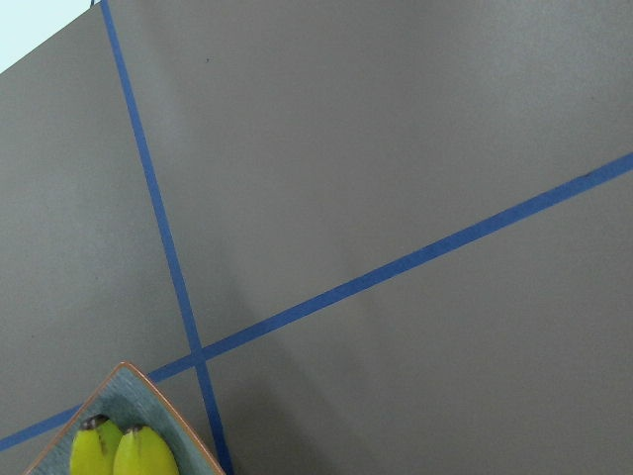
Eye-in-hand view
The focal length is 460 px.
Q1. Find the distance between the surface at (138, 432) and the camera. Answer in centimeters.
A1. about 29.1 cm

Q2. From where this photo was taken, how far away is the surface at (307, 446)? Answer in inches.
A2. about 12.7 in

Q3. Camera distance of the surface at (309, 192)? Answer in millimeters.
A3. about 362 mm

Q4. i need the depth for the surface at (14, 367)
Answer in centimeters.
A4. about 43.1 cm

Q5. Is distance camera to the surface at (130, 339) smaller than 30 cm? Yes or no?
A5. no

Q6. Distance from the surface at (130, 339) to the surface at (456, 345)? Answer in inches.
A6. about 10.5 in

